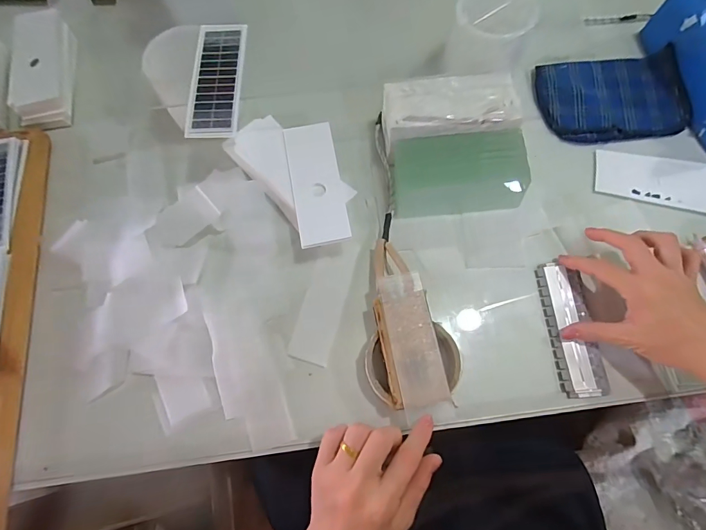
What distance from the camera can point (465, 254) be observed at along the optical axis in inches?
16.69

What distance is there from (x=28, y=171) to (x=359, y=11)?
51.2 cm

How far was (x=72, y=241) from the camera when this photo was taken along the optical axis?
0.418 m

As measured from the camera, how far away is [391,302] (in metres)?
0.375

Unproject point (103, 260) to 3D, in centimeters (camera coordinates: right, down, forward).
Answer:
(-26.6, -0.4, 41.2)

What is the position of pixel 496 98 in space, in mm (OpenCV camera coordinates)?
(153, -179, 414)

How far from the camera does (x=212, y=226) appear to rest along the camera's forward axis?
42.7cm

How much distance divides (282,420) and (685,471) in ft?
2.624

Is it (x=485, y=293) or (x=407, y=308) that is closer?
(x=407, y=308)

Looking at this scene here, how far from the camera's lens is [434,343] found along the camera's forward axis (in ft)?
1.184

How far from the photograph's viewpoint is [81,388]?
38.2 centimetres

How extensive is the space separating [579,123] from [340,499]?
1.590ft

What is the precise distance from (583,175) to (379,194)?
9.51 inches

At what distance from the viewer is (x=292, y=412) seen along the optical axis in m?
0.376

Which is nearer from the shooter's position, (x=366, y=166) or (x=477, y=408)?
(x=477, y=408)

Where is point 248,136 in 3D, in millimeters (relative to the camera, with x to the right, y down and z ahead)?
(-118, -146, 437)

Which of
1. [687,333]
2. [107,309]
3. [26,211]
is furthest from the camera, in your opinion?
[26,211]

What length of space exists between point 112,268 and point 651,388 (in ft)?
1.840

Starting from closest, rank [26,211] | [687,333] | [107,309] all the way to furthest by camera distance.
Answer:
[687,333], [107,309], [26,211]

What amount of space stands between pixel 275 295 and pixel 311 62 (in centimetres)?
43.5

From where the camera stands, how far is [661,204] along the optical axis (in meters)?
0.435

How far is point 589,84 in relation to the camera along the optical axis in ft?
1.590

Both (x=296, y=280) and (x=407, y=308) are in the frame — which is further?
(x=296, y=280)
